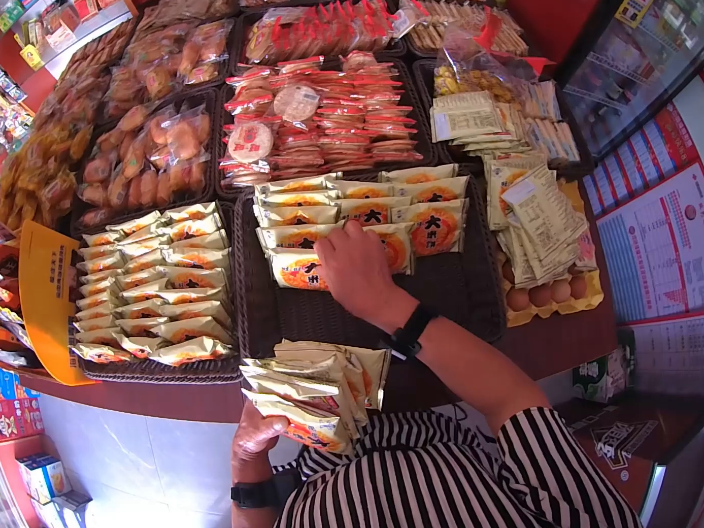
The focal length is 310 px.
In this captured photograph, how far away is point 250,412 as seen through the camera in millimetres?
327

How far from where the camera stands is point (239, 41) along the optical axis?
581mm

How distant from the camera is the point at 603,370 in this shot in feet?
3.293

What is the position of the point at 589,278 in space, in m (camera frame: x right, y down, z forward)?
(0.490, 0.033, 0.506)

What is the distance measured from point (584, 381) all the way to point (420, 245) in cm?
137.1

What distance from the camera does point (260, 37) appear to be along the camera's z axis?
553mm

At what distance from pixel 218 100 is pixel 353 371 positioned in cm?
57.3

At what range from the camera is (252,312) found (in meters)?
0.436

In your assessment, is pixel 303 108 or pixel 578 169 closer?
pixel 303 108

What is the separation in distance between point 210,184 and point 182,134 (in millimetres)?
112

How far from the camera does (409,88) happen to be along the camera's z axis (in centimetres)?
54.1

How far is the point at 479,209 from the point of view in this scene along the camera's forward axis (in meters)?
0.465

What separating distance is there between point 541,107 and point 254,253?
689mm

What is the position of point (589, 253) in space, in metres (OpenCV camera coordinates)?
(0.470, -0.019, 0.484)

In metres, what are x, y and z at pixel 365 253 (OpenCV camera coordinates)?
(0.016, -0.013, 0.373)

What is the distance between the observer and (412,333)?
1.103 ft

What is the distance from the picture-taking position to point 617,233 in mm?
1059

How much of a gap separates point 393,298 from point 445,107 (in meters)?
0.379

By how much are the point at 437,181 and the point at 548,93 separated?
460 millimetres
